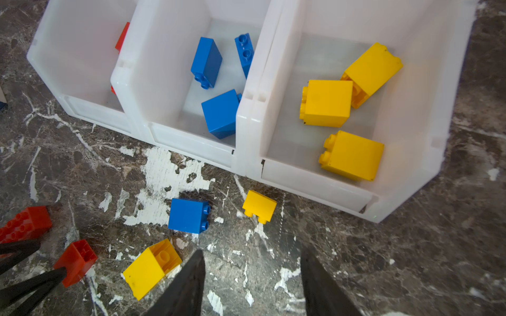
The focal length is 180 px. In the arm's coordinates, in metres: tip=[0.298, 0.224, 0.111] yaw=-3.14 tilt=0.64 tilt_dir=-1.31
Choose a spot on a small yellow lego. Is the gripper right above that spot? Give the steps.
Small yellow lego: at (259, 206)
Spot straight below the gripper: (266, 224)
Offset right in the image ≈ -0.006 m
Offset up in the image ≈ 0.016 m
Image right, in the arm's axes = (cos(yaw), sin(yaw)) = (cos(-3.14), sin(-3.14)) = (-1.000, -0.002)
Image up, in the arm's axes = (-sin(yaw), cos(yaw)) = (0.002, -1.000)
Move = offset right × image right + offset up × image up = -0.006 × (-1.000, -0.002) + 0.016 × (0.002, -1.000) = (0.006, -0.016) m
New position = tip + move = (0.298, 0.224) + (0.006, -0.016) = (0.304, 0.208) m
Length of the move = √(0.006² + (-0.016)²) = 0.017 m
Lined up (within 0.02 m)? 0.017 < 0.02, so yes
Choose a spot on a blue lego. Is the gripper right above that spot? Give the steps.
Blue lego: at (189, 216)
Spot straight below the gripper: (266, 224)
Offset right in the image ≈ -0.084 m
Offset up in the image ≈ 0.006 m
Image right, in the arm's axes = (cos(yaw), sin(yaw)) = (cos(-3.14), sin(-3.14)) = (-1.000, -0.002)
Image up, in the arm's axes = (-sin(yaw), cos(yaw)) = (0.002, -1.000)
Move = offset right × image right + offset up × image up = -0.084 × (-1.000, -0.002) + 0.006 × (0.002, -1.000) = (0.084, -0.006) m
New position = tip + move = (0.298, 0.224) + (0.084, -0.006) = (0.382, 0.218) m
Length of the move = √(0.084² + (-0.006)²) = 0.084 m
Lined up (within 0.02 m)? 0.084 ≥ 0.02, so no
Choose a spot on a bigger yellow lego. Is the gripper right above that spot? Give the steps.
Bigger yellow lego: at (149, 269)
Spot straight below the gripper: (266, 224)
Offset right in the image ≈ -0.116 m
Offset up in the image ≈ -0.041 m
Image right, in the arm's axes = (cos(yaw), sin(yaw)) = (cos(-3.14), sin(-3.14)) = (-1.000, -0.002)
Image up, in the arm's axes = (-sin(yaw), cos(yaw)) = (0.002, -1.000)
Move = offset right × image right + offset up × image up = -0.116 × (-1.000, -0.002) + (-0.041) × (0.002, -1.000) = (0.116, 0.041) m
New position = tip + move = (0.298, 0.224) + (0.116, 0.041) = (0.414, 0.265) m
Length of the move = √(0.116² + 0.041²) = 0.123 m
Lined up (within 0.02 m)? 0.123 ≥ 0.02, so no
